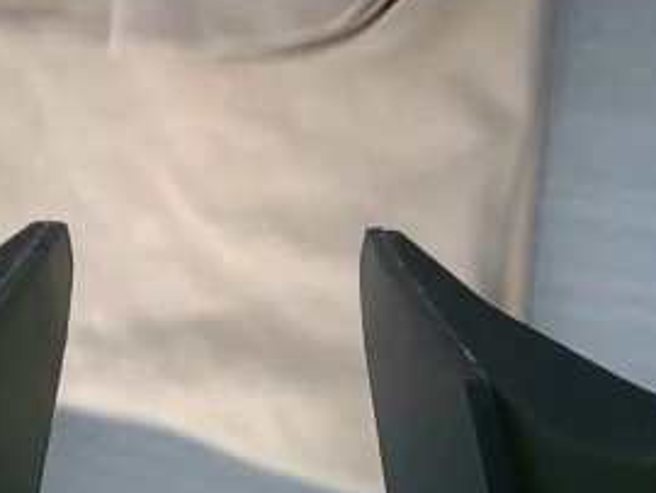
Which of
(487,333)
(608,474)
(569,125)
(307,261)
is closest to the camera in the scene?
(608,474)

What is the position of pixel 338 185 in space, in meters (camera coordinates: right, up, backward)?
(0.003, 0.018, -0.285)

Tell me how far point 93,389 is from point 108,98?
0.337ft

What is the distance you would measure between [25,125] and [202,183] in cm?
7.2

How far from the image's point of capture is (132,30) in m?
0.249

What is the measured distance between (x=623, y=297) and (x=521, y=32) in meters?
0.078

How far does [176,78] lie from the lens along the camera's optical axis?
11.59 inches

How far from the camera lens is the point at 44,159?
1.051ft

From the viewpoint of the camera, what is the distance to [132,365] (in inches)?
12.79

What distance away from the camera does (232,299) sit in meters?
0.309

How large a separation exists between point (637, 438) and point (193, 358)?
259mm

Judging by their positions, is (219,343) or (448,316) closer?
(448,316)

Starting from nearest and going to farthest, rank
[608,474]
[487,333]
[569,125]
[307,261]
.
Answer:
[608,474], [487,333], [569,125], [307,261]

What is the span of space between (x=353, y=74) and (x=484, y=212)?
0.054 meters

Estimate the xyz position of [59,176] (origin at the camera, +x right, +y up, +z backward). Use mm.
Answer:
(-92, 24, -320)

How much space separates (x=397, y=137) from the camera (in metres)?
0.275

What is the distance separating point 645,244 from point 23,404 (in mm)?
195

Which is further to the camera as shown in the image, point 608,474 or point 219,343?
point 219,343

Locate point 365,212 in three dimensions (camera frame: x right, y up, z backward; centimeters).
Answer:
(1.1, 1.0, -28.4)

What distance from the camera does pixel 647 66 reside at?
247 millimetres

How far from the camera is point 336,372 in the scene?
298 millimetres

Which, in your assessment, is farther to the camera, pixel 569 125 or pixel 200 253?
pixel 200 253

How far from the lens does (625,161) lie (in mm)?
259
